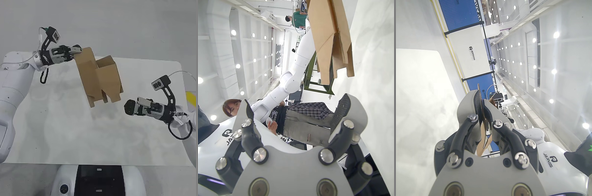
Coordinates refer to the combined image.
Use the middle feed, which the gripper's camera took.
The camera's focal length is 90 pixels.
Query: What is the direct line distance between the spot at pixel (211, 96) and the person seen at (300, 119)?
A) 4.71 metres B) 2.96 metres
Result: A
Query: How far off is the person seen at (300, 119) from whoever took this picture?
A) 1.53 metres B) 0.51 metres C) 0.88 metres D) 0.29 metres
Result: C
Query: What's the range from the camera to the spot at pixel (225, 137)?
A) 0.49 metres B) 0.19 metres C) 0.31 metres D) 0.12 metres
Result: C
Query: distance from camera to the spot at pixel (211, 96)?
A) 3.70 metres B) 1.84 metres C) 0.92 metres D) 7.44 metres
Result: A
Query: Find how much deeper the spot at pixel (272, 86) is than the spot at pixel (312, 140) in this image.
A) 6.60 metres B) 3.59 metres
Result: A
